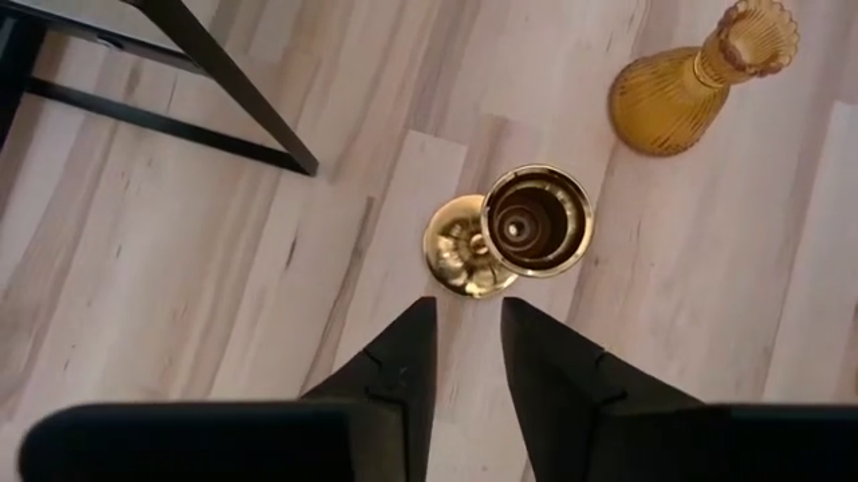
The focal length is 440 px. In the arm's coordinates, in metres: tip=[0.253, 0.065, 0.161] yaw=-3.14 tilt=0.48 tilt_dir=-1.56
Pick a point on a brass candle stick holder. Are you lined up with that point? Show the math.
Brass candle stick holder: pixel (504, 234)
Where the gripper would land: (450, 310)
Error right in the image ≈ 0.012 m
Error up in the image ≈ 0.025 m
Image right, in the arm's axes = (cos(yaw), sin(yaw)) = (cos(-3.14), sin(-3.14)) = (-1.000, -0.002)
Image up, in the arm's axes = (-sin(yaw), cos(yaw)) = (0.002, -1.000)
Move = error right * image right + error up * image up = 0.012 * (-1.000, -0.002) + 0.025 * (0.002, -1.000) = (-0.012, -0.025) m
New position = tip + move = (0.253, 0.065) + (-0.012, -0.025) = (0.241, 0.040) m
Distance to move = sqrt((-0.012)^2 + (-0.025)^2) = 0.028 m
Lined up (within 0.02 m)? 0.028 >= 0.02, so no
